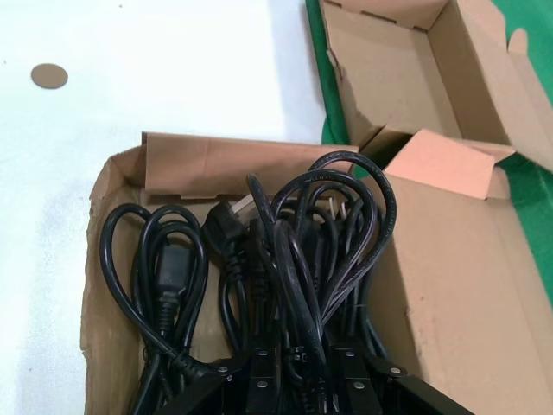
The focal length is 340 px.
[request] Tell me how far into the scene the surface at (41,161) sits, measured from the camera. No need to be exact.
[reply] 25cm
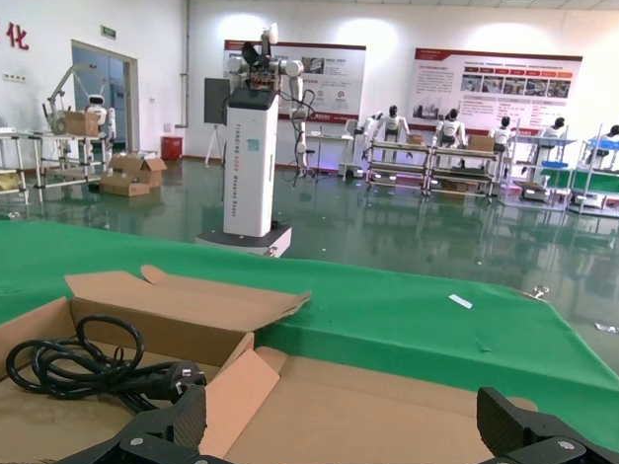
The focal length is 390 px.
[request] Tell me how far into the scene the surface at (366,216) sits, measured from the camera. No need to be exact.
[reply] 442cm
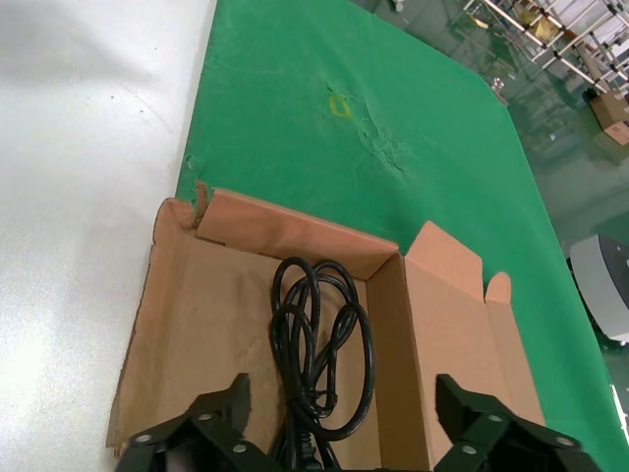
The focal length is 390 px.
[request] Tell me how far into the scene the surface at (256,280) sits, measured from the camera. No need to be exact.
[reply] 32cm
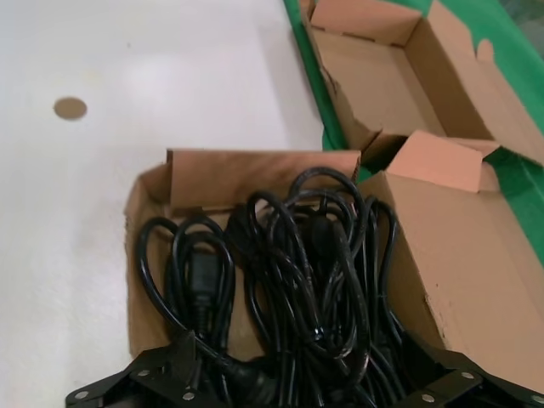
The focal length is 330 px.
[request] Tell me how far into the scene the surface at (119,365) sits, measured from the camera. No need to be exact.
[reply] 22cm
